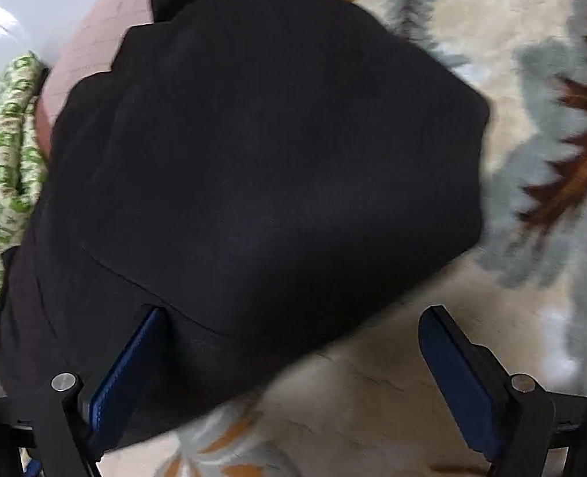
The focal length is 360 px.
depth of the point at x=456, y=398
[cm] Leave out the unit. 8.2
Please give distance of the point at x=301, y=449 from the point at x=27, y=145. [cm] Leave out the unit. 63.8
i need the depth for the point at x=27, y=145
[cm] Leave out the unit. 48.5
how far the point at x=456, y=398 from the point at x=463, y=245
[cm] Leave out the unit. 6.4
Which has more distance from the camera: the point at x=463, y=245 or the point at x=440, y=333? point at x=463, y=245
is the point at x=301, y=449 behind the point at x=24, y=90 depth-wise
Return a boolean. False
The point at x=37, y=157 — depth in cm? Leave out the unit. 49.0
